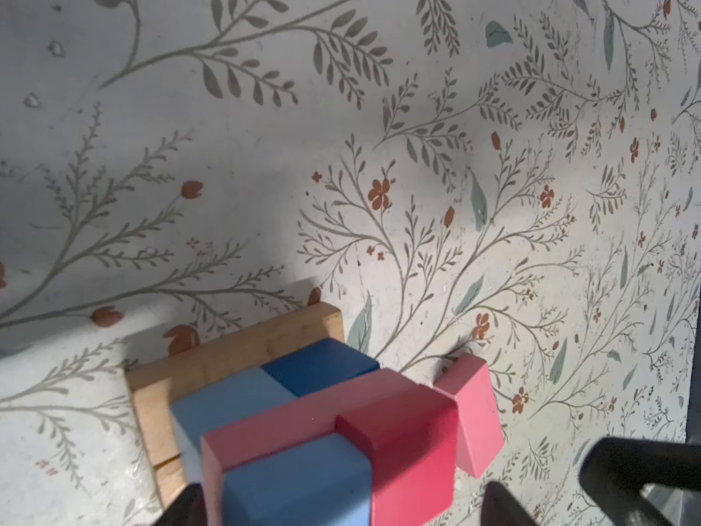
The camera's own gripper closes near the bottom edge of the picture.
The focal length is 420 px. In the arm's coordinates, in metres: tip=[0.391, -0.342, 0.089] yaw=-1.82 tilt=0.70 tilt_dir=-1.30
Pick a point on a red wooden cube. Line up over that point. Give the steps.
Red wooden cube: at (401, 430)
Going straight down, the gripper lands at: (339, 510)
Gap right in the picture ≈ 0.016 m
Gap up in the picture ≈ 0.013 m
Picture right, in the arm's axes = (cos(yaw), sin(yaw)) = (cos(-1.82), sin(-1.82)) = (-0.247, -0.969)
Picture up, in the arm's axes = (-sin(yaw), cos(yaw)) = (0.969, -0.247)
Move = gap right * picture right + gap up * picture up = 0.016 * (-0.247, -0.969) + 0.013 * (0.969, -0.247) = (0.009, -0.019) m
Target = tip + move = (0.391, -0.342) + (0.009, -0.019) = (0.400, -0.361) m
Length of the move = sqrt(0.009^2 + (-0.019)^2) = 0.021 m
Lined up before moving (within 0.02 m)? 0.021 >= 0.02, so no
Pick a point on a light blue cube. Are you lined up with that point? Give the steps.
Light blue cube: at (294, 496)
Going straight down, the gripper lands at: (339, 510)
Gap right in the picture ≈ -0.012 m
Gap up in the picture ≈ 0.008 m
Picture right, in the arm's axes = (cos(yaw), sin(yaw)) = (cos(-1.82), sin(-1.82)) = (-0.247, -0.969)
Picture up, in the arm's axes = (-sin(yaw), cos(yaw)) = (0.969, -0.247)
Move = gap right * picture right + gap up * picture up = -0.012 * (-0.247, -0.969) + 0.008 * (0.969, -0.247) = (0.011, 0.010) m
Target = tip + move = (0.391, -0.342) + (0.011, 0.010) = (0.402, -0.332) m
Length of the move = sqrt(0.011^2 + 0.010^2) = 0.015 m
Lined up (within 0.02 m)? 0.015 < 0.02, so yes
